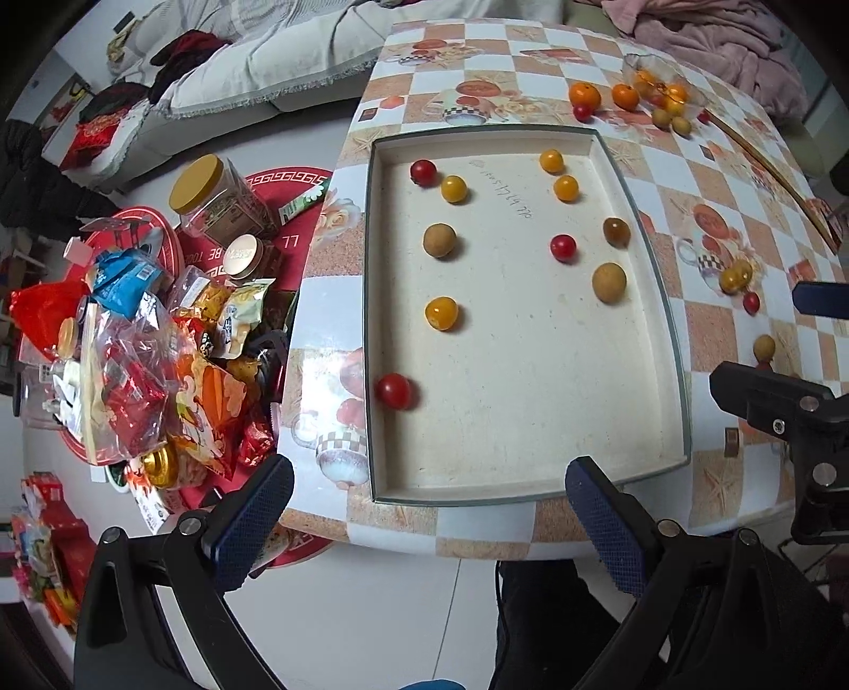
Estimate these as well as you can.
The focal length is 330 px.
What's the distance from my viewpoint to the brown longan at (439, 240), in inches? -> around 8.8 inches
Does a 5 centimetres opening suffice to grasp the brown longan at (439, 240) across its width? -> yes
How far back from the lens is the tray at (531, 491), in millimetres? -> around 179 millimetres
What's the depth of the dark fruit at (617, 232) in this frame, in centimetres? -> around 21.3 centimetres
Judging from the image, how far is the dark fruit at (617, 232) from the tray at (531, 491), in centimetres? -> around 20.3 centimetres
